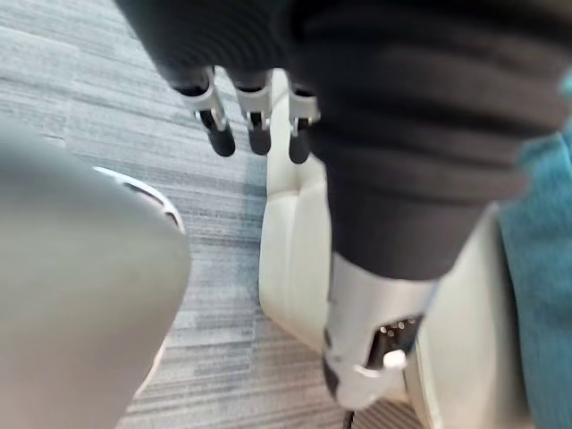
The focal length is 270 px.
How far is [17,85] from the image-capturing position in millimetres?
445

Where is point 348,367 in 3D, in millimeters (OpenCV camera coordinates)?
(18, 45, 84)

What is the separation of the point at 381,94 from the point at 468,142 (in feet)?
0.057

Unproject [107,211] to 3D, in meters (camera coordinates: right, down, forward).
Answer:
(-0.091, -0.006, 0.132)

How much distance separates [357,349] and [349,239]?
1.45 inches

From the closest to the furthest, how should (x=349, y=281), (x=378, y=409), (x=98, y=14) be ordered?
(x=349, y=281) < (x=98, y=14) < (x=378, y=409)

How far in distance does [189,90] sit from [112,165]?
48.4 cm

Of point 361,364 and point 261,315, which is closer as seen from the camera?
point 361,364

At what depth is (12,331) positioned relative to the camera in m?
0.100

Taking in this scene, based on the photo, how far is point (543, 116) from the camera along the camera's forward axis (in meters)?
0.043

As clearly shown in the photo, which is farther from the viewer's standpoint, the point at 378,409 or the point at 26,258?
the point at 378,409

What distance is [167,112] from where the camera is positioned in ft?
1.768

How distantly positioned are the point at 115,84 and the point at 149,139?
0.382ft

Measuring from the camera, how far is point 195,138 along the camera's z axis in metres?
0.557

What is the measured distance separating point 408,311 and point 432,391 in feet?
0.585

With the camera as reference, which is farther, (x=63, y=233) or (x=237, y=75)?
(x=63, y=233)

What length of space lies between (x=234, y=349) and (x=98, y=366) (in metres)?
0.487

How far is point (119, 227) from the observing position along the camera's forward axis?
133mm

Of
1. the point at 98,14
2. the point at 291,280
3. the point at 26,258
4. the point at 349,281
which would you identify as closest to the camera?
the point at 349,281

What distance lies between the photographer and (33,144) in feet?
0.427

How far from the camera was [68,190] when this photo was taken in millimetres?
123

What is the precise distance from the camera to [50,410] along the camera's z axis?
0.107m

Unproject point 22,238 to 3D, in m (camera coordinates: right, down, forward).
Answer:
(-0.109, 0.006, 0.108)
